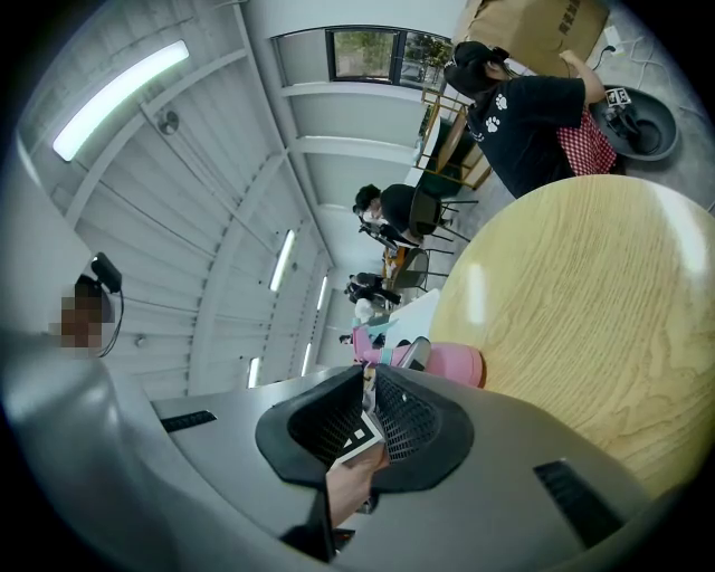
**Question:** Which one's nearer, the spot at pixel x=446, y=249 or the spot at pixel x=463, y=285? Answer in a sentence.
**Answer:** Of the spot at pixel x=446, y=249 and the spot at pixel x=463, y=285, the shallower in depth is the spot at pixel x=463, y=285.

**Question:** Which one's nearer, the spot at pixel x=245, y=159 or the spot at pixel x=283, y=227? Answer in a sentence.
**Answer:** Of the spot at pixel x=245, y=159 and the spot at pixel x=283, y=227, the shallower in depth is the spot at pixel x=245, y=159.

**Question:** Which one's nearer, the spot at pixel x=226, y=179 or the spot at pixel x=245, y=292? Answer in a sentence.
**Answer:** Of the spot at pixel x=226, y=179 and the spot at pixel x=245, y=292, the shallower in depth is the spot at pixel x=226, y=179.

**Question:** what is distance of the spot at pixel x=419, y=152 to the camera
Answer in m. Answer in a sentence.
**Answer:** The estimated depth of the spot at pixel x=419, y=152 from the camera is 1.30 m.

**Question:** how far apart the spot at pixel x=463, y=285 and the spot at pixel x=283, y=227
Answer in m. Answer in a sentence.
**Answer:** Measured point to point, the spot at pixel x=463, y=285 and the spot at pixel x=283, y=227 are 3.45 m apart.

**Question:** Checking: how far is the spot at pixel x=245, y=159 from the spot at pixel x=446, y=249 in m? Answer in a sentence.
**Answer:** The segment joining the spot at pixel x=245, y=159 and the spot at pixel x=446, y=249 has a length of 2.92 m.

